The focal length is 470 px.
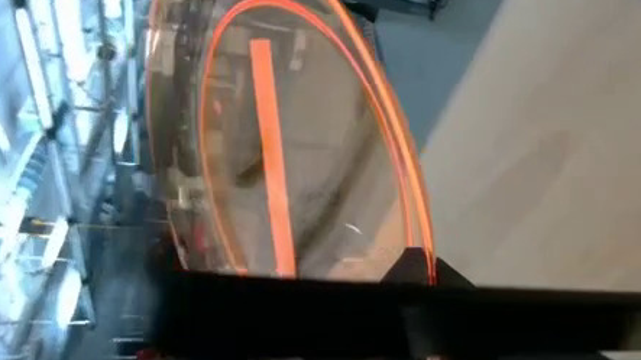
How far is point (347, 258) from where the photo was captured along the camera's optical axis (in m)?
0.166

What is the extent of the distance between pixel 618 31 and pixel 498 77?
75mm

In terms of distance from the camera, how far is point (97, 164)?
441.9 cm

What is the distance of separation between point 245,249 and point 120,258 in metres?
4.821

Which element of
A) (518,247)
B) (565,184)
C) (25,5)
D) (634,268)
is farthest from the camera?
(25,5)

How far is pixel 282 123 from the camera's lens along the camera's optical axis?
0.177 metres

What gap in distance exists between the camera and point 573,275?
0.166 metres

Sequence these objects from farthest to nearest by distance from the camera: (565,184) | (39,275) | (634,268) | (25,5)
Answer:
1. (39,275)
2. (25,5)
3. (565,184)
4. (634,268)

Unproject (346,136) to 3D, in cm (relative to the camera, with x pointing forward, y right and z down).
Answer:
(16.0, 0.9, -1.5)

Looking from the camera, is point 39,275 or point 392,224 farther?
point 39,275

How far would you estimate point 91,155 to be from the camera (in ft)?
14.320

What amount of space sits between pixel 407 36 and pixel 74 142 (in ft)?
9.869

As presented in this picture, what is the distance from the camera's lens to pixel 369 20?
3.609m

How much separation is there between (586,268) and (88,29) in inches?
180.09

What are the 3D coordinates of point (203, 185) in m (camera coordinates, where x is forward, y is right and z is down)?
(0.204, -0.048, 0.003)

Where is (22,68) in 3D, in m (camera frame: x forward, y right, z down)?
(3.915, -2.293, -0.864)

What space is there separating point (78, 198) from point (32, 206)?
34.9cm

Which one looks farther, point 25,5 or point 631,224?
point 25,5

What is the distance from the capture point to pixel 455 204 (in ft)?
0.851

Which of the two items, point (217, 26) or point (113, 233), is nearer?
point (217, 26)

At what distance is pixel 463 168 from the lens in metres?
0.255

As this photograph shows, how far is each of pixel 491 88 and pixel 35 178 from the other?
4516mm

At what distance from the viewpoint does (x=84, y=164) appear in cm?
434.2
